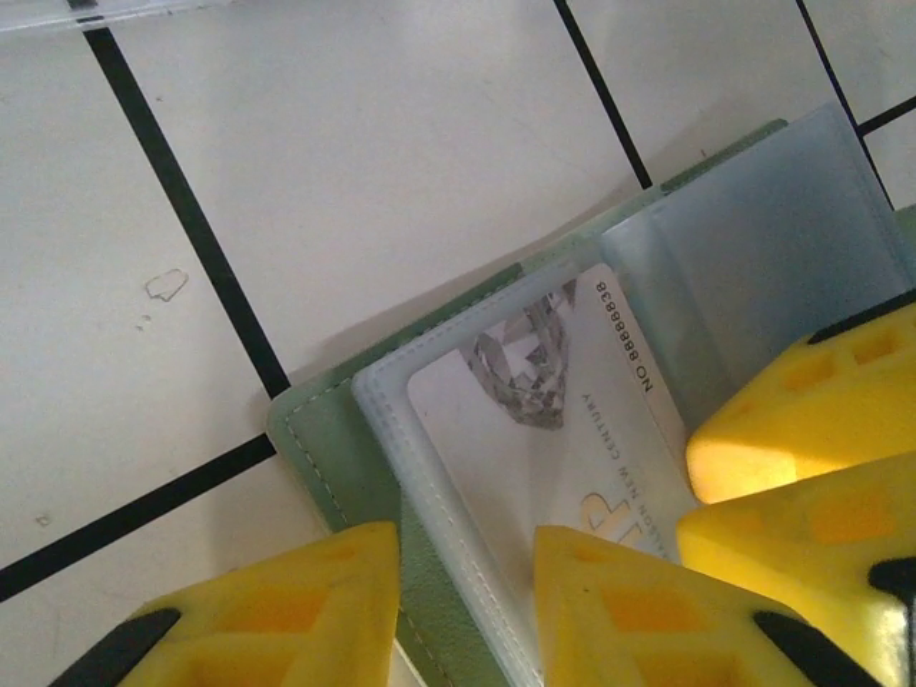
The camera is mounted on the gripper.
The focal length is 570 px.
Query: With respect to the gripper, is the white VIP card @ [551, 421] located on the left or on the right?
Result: right
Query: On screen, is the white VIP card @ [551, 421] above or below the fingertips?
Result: above
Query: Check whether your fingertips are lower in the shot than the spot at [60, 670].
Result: no
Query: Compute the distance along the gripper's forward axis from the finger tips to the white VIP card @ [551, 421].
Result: approximately 19 mm
